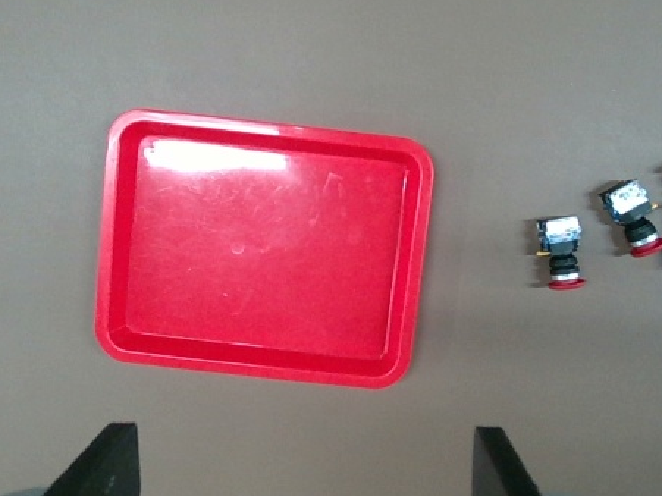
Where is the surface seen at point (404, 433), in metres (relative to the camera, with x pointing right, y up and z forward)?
(0.083, -0.210, 0.642)

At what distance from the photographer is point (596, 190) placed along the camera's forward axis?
2.012 feet

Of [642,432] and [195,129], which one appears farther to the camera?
[642,432]

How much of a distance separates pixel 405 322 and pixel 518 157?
0.705 feet

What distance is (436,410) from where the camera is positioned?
0.64 metres

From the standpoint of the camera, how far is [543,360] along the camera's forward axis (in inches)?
24.94

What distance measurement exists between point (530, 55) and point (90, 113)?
470 mm

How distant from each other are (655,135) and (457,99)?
221 millimetres

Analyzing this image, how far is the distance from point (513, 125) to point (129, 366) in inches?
19.45

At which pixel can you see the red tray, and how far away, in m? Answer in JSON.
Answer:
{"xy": [263, 247], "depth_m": 0.618}

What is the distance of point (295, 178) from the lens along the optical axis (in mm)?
609

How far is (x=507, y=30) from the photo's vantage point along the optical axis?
0.59 m

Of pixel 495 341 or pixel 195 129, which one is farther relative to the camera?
pixel 495 341

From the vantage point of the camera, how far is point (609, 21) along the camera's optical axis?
0.59m

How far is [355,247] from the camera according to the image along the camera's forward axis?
618 millimetres

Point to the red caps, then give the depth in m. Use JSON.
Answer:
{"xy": [562, 250], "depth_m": 0.592}

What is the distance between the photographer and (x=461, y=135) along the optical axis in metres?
0.60

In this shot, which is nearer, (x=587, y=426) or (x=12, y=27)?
(x=12, y=27)

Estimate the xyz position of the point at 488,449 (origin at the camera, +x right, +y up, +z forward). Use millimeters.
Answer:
(38, -48, 135)
